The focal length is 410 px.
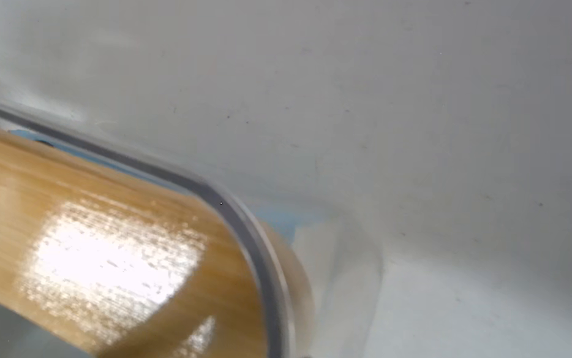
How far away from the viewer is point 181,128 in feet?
0.641

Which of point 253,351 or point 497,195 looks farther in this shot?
point 497,195

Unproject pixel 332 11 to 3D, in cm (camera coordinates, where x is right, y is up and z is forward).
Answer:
(1.7, 6.4, 17.5)

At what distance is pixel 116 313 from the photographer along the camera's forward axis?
0.272ft

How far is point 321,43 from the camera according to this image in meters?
0.175

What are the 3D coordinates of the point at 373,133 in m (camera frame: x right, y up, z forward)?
(0.031, 0.016, 0.166)

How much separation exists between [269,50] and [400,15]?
2.06 inches

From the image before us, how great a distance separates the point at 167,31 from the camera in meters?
0.202

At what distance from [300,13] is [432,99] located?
62mm

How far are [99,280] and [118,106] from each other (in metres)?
0.148

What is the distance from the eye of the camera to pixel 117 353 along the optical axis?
0.084m

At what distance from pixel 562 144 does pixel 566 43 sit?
3.0 cm

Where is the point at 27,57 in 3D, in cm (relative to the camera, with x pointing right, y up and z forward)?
(-17.0, 7.5, 24.1)

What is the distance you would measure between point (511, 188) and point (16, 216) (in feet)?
0.487

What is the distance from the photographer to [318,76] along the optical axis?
17.5cm

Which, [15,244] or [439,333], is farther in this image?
[439,333]

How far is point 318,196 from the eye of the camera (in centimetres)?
17.2

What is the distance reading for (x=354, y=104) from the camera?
0.169m

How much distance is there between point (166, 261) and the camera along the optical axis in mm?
80

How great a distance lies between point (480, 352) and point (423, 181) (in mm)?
54
